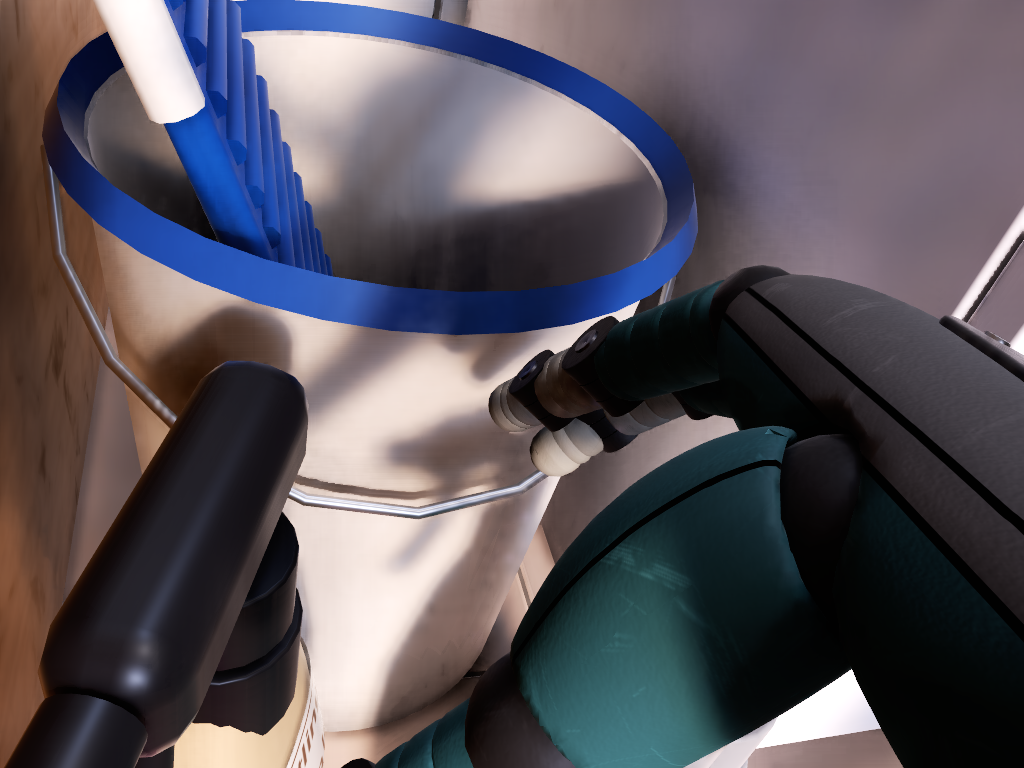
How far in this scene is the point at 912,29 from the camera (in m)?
0.23

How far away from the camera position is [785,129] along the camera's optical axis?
28.8cm

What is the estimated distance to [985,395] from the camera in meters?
0.07

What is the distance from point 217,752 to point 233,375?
9.0 cm

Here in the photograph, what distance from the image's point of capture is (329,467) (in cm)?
26.6

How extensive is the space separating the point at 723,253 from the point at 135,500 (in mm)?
239

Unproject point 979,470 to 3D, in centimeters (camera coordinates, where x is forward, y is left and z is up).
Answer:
(6.5, -3.5, -0.7)

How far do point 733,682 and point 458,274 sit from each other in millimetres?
369

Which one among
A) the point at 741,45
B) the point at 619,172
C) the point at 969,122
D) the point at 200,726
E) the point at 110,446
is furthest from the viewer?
the point at 110,446

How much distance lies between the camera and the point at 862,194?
25.3 cm

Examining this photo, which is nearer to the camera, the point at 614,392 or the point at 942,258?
the point at 614,392

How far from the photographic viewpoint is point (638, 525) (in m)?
0.08

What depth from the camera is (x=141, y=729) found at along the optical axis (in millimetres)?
125

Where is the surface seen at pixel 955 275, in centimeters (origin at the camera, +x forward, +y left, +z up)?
(22.1, -11.4, 2.8)

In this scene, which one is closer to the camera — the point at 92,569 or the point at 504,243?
the point at 92,569

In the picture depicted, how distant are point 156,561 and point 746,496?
100 mm

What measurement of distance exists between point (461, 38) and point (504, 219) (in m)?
0.08

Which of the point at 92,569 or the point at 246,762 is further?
the point at 246,762

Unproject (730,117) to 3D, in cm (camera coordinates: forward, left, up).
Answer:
(31.9, -8.1, 9.9)

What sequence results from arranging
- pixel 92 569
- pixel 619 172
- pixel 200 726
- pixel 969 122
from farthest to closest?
pixel 619 172, pixel 969 122, pixel 200 726, pixel 92 569

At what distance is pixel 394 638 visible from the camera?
34.5 cm

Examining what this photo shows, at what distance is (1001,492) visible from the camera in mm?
62

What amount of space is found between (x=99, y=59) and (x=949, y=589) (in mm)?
308
